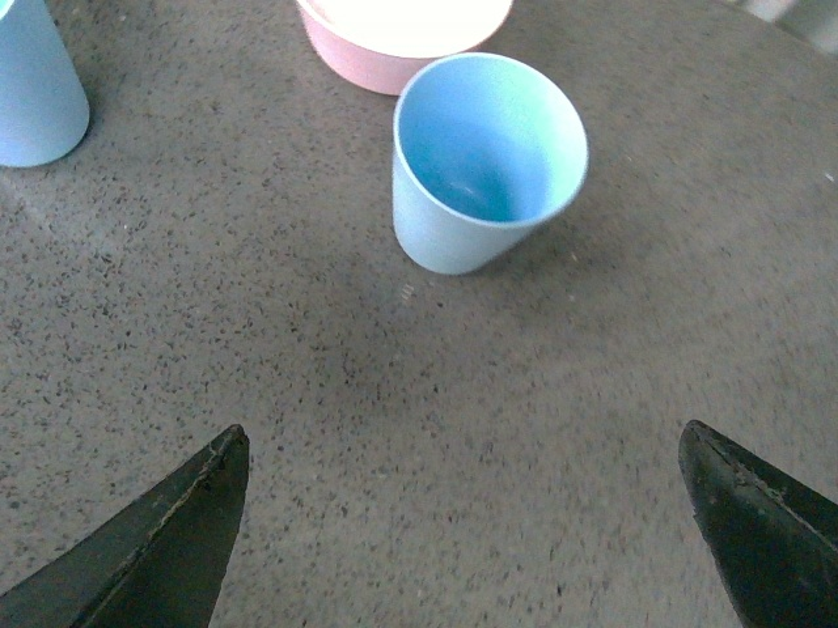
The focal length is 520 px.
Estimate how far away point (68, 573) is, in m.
0.063
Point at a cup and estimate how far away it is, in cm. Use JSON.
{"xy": [490, 156], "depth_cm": 24.8}
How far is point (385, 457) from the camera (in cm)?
23.9
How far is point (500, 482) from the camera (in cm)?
24.6
